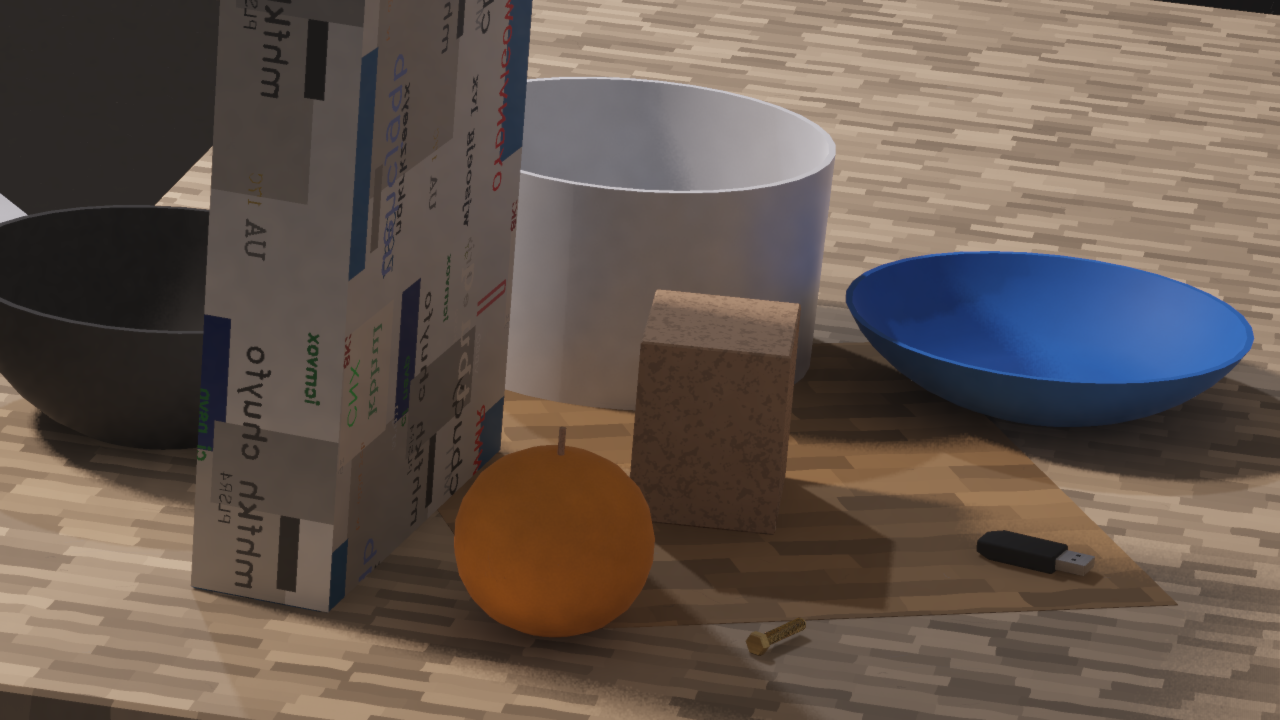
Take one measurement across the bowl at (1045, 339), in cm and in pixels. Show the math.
Real size: about 16.0 cm
Opposite edges: (856, 321), (1241, 359)
Size in the image = sqrt((1241 - 856)^2 + (359 - 321)^2) = 387 px
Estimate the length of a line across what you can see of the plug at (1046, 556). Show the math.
Real size: about 4.6 cm
Opposite edges: (978, 540), (1092, 567)
Size in the image = sqrt((1092 - 978)^2 + (567 - 540)^2) = 117 px
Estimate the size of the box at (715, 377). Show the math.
Real size: about 9.5 cm
Opposite edges: (702, 527), (723, 296)
Size in the image = sqrt((723 - 702)^2 + (527 - 296)^2) = 232 px
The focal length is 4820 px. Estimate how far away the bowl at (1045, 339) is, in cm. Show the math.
Depth = focal length * real size / size in the image = 4820 * 16.0 / 387 = 199.3 cm
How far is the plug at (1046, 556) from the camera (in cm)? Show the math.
Depth = focal length * real size / size in the image = 4820 * 4.6 / 117 = 189.5 cm
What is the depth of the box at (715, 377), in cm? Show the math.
Depth = focal length * real size / size in the image = 4820 * 9.5 / 232 = 197.4 cm
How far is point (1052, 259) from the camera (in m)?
2.111
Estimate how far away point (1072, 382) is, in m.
1.951
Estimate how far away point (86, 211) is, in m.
1.976
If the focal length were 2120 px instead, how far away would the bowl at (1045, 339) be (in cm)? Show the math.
Depth = focal length * real size / size in the image = 2120 * 16.0 / 387 = 87.6 cm
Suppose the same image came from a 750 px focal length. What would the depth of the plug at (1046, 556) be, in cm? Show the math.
Depth = focal length * real size / size in the image = 750 * 4.6 / 117 = 29.5 cm
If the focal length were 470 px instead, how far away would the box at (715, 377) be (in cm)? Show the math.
Depth = focal length * real size / size in the image = 470 * 9.5 / 232 = 19.2 cm
